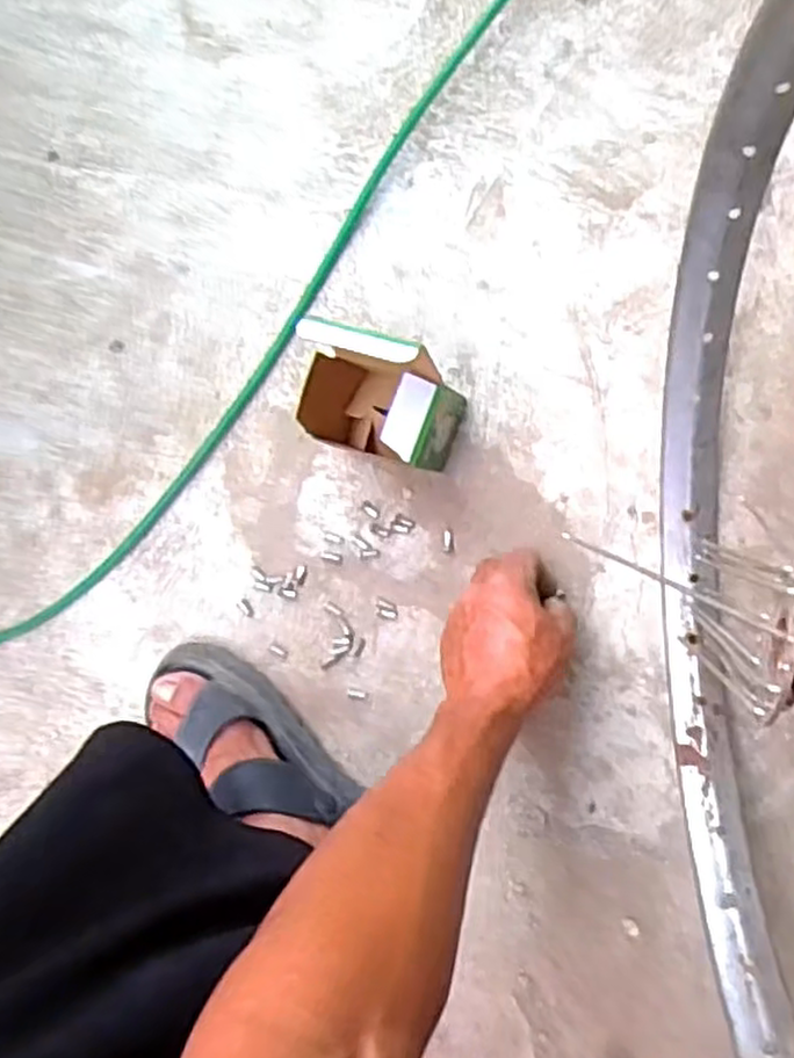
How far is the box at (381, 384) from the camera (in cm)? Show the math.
Edge pixels: (305, 375), (465, 419)
Actual size ≈ 11.6 cm
Apparent size = √((465 - 305)² + (419 - 375)²) = 166 px
Focal length ≈ 830 px
Depth = focal length · actual size / apparent size = 830 · 11.6 / 166 = 58.0 cm
